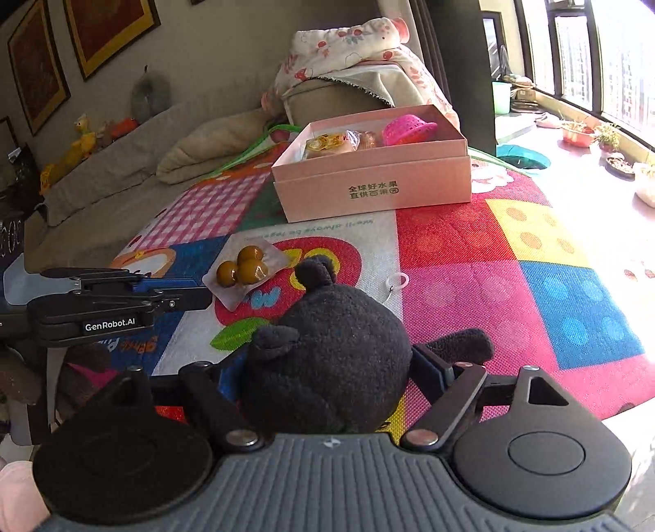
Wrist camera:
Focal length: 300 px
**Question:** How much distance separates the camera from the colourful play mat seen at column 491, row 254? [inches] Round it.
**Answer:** Approximately 9 in

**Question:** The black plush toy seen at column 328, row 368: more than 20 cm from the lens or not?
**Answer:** No

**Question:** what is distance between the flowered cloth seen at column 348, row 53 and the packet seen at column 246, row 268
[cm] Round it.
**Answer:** Approximately 54 cm

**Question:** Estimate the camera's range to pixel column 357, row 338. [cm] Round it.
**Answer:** Approximately 11 cm

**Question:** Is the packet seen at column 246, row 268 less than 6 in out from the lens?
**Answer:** No

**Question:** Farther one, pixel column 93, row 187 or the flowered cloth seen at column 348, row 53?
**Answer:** Pixel column 93, row 187

